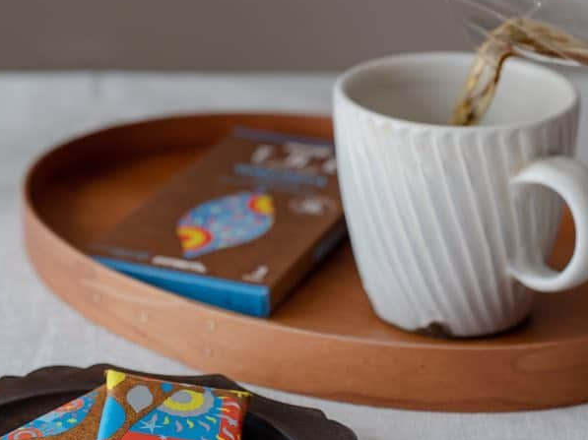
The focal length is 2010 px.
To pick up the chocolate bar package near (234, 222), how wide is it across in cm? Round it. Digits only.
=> 7
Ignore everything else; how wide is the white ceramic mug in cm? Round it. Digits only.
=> 10
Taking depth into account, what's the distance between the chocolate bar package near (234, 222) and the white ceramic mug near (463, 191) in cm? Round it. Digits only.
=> 13
